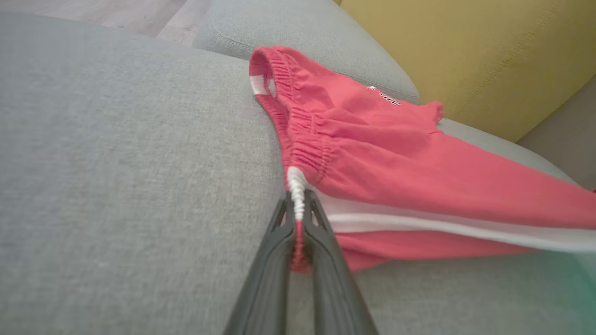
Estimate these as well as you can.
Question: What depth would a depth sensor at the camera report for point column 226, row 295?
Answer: 9.9 centimeters

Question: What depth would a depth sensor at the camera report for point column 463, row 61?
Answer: 53.1 centimeters

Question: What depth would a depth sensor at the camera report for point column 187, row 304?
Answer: 9.2 centimeters

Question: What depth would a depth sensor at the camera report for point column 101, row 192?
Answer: 10.9 centimeters

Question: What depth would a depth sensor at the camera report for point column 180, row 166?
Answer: 13.3 centimeters

